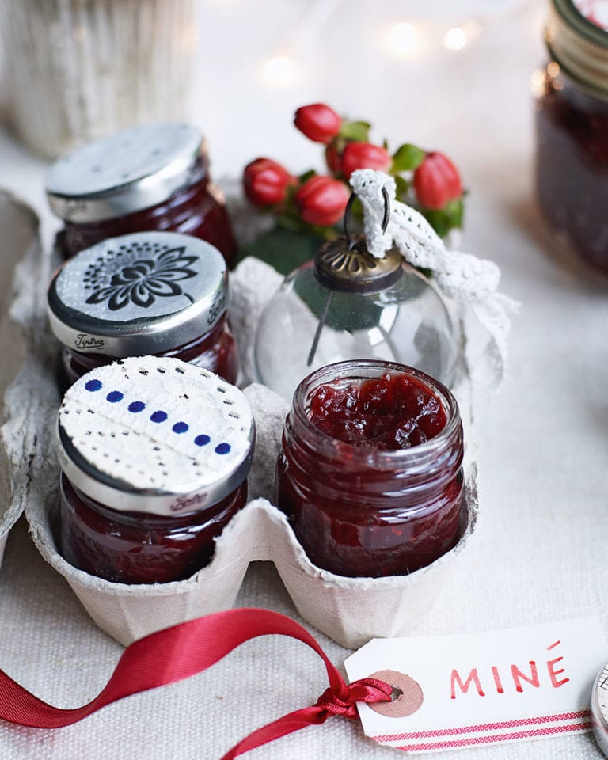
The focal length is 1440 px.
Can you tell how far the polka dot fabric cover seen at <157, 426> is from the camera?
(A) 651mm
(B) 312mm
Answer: (B) 312mm
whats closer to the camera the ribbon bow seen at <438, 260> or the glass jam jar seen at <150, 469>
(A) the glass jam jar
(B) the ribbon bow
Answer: (A) the glass jam jar
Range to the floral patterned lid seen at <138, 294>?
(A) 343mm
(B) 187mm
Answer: (A) 343mm
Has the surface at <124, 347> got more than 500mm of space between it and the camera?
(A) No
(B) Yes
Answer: (A) No
